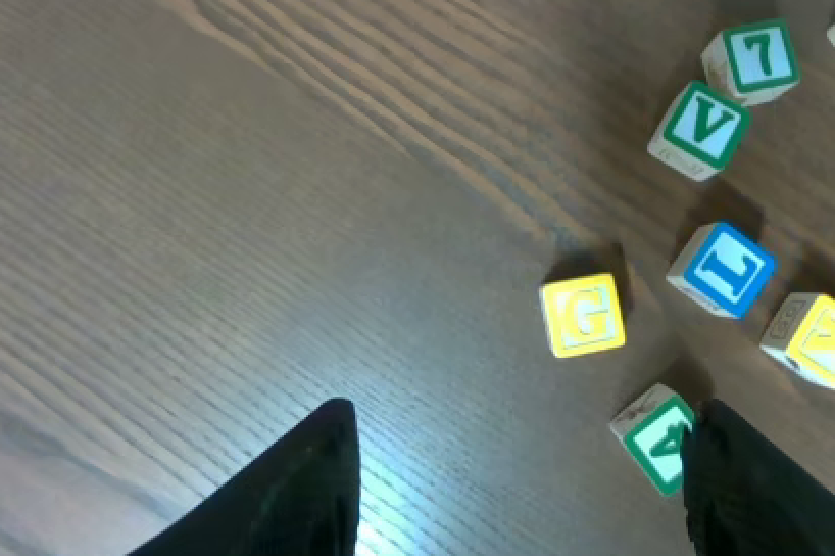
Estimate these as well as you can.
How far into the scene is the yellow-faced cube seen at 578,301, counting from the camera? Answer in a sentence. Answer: The camera is 27.3 centimetres from the yellow-faced cube seen at 578,301.
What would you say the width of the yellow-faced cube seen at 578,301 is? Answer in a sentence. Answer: My estimate is 3.1 centimetres.
